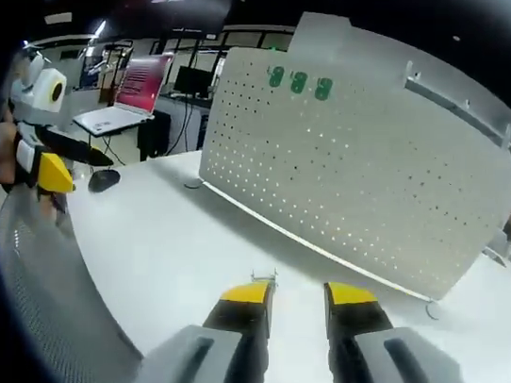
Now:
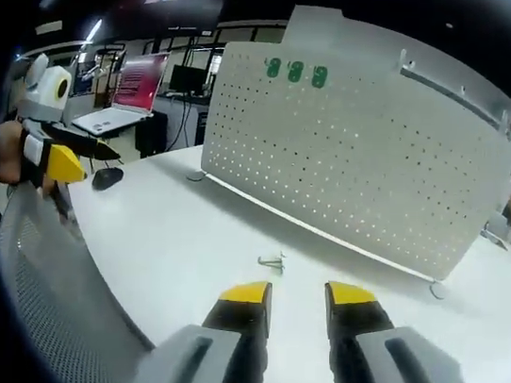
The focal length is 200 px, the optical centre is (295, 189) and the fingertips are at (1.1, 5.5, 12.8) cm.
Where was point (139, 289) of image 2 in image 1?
[132, 295]
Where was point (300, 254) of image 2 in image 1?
[294, 271]
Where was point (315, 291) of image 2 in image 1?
[313, 296]
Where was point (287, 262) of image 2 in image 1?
[280, 279]
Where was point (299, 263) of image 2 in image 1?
[293, 280]
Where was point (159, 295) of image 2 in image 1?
[153, 303]
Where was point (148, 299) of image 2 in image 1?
[141, 306]
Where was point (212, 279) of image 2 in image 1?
[205, 288]
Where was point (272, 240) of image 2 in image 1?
[267, 255]
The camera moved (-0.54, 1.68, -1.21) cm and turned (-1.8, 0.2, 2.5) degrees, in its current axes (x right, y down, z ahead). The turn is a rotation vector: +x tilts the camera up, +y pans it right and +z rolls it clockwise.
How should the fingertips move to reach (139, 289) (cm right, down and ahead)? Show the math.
Match in image 1: (132, 295)
Lens distortion: too large to triangulate
Estimated depth ≈ 18.7 cm
Right of the camera ≈ -21.9 cm
Down from the camera ≈ 13.9 cm
From the fingertips = (right, down, depth) − fingertips = (-21.9, 13.9, 18.7) − (1.1, 5.5, 12.8) = (-23.0, 8.4, 5.9) cm
Between the fingers? no
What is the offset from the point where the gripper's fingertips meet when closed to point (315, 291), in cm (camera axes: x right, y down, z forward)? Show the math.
Match in image 1: (313, 296)
Lens distortion: too large to triangulate
Estimated depth ≈ 29.4 cm
Right of the camera ≈ 3.2 cm
Down from the camera ≈ 16.7 cm
From the fingertips = (right, down, depth) − fingertips = (3.2, 16.7, 29.4) − (1.1, 5.5, 12.8) = (2.1, 11.2, 16.6) cm
Between the fingers? no
